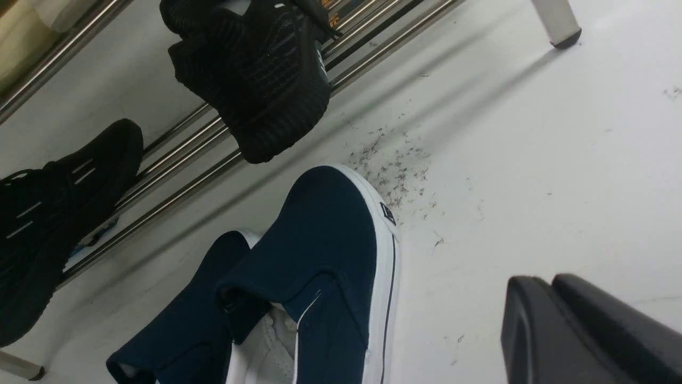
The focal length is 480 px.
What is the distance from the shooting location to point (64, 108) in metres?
0.82

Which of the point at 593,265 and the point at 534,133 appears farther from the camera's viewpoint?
the point at 534,133

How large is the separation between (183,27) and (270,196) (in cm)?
19.9

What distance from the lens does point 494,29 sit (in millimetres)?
447

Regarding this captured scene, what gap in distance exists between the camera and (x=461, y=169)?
0.36 m

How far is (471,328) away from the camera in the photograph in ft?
0.90

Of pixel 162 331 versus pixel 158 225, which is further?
pixel 158 225

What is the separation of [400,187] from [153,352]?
211mm

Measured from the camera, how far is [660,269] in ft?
0.76

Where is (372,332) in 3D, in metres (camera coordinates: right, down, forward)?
(0.013, 0.076, 0.282)

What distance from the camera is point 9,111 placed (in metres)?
0.40

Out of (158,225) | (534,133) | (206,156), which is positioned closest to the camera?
(534,133)

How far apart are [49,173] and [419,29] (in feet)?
1.40

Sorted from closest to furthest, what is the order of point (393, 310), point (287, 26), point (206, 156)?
point (393, 310) < point (287, 26) < point (206, 156)

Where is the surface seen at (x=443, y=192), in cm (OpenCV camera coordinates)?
(6.8, -0.6, 35.3)

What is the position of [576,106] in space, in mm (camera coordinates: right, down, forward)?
(151, -63, 327)

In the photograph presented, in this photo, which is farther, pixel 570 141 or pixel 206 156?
pixel 206 156

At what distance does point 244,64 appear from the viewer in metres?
0.34

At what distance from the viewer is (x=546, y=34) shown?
394mm

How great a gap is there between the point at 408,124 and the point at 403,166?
0.173 feet

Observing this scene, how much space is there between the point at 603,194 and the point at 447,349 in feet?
0.41

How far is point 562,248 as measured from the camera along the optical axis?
26.9cm

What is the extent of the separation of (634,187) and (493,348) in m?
0.12
